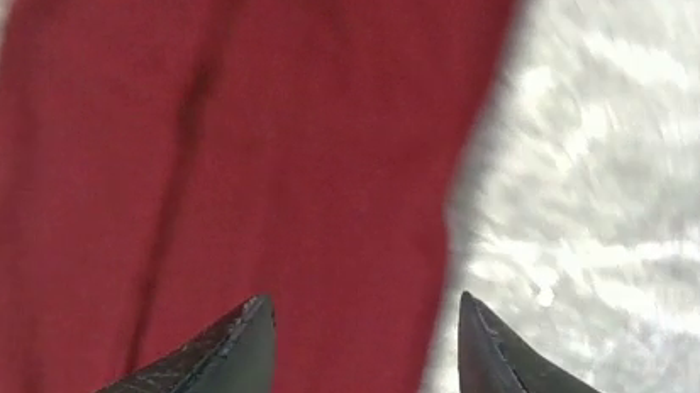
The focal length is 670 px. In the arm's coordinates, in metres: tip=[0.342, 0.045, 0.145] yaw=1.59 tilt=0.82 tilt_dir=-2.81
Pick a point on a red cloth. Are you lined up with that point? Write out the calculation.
Red cloth: at (258, 21)
Where the gripper would land if lowered vertically: (475, 244)
Error right in the picture ≈ -0.090 m
Error up in the picture ≈ 0.092 m
Picture right, in the arm's axes = (cos(yaw), sin(yaw)) = (cos(1.59), sin(1.59)) = (-0.019, 1.000)
Picture up, in the arm's axes = (-sin(yaw), cos(yaw)) = (-1.000, -0.019)
Move = error right · picture right + error up · picture up = -0.090 · (-0.019, 1.000) + 0.092 · (-1.000, -0.019) = (-0.090, -0.092) m
New position = tip + move = (0.342, 0.045) + (-0.090, -0.092) = (0.252, -0.047) m
Length of the move = √((-0.090)² + (-0.092)²) = 0.129 m
Lined up (within 0.02 m)? 0.129 ≥ 0.02, so no
